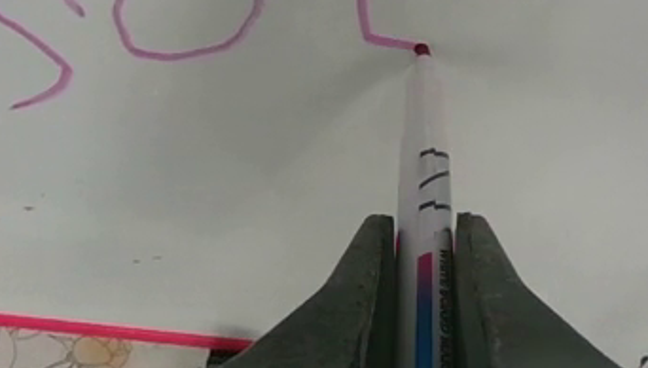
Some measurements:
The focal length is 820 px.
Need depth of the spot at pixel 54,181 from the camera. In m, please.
0.230 metres.
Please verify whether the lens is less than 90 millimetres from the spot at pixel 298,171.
No.
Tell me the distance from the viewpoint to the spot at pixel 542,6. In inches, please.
7.1 inches.
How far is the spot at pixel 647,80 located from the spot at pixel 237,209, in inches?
4.5 inches.
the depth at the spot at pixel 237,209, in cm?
23.4 centimetres.
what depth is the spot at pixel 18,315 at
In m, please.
0.274 metres.
